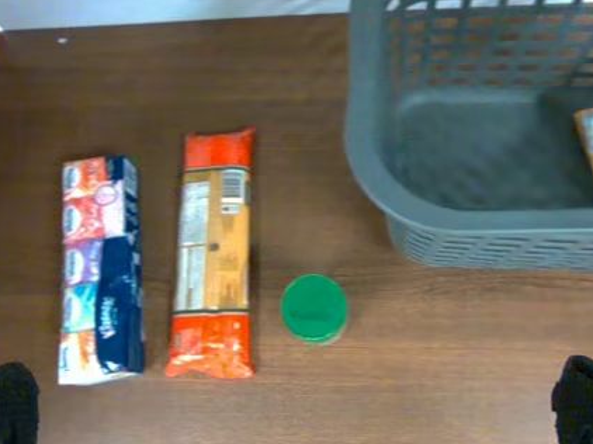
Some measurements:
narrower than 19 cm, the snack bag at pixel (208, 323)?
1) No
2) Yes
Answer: 2
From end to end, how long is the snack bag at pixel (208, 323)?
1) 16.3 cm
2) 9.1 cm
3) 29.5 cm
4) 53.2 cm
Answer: 3
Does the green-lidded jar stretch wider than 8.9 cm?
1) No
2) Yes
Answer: 1
